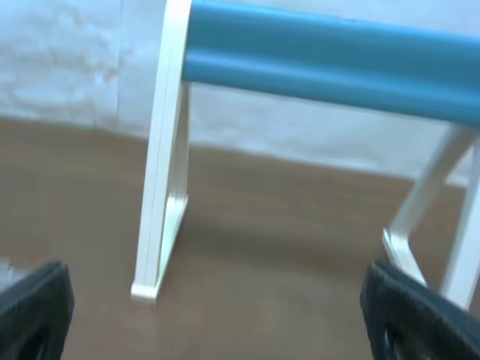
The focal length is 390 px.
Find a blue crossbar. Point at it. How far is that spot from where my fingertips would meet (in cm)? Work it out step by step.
Where the fingertips would meet: pixel (217, 285), depth ≈ 9.7 cm
Blue crossbar: pixel (355, 64), depth ≈ 32.4 cm
Forward = object depth - fingertip depth = 32.4 - 9.7 = 22.7 cm
Right of the fingertips ≈ 11.5 cm
Down from the fingertips ≈ -10.2 cm
Total distance = sqrt(forward^2 + right^2 + down^2) = sqrt(22.7^2 + 11.5^2 + (-10.2)^2) = 27.4 cm
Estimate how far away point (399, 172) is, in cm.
67.0
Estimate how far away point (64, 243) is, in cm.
44.1
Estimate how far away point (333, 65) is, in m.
0.326
